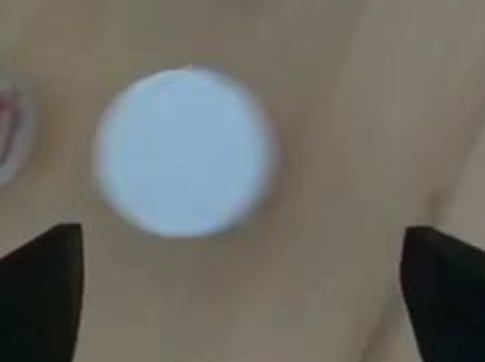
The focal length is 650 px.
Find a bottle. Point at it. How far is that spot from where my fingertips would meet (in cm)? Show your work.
Where the fingertips would meet: at (256, 260), depth ≈ 11.0 cm
Bottle: at (187, 153), depth ≈ 14.4 cm
Forward = object depth − fingertip depth = 14.4 − 11.0 = 3.4 cm
Right of the fingertips ≈ -1.2 cm
Down from the fingertips ≈ -1.8 cm
Distance = √(forward² + right² + down²) = √(3.4² + (-1.2)² + (-1.8)²) = 4.0 cm
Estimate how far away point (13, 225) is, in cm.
22.9
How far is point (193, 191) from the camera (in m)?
0.144
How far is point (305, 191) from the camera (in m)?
0.213
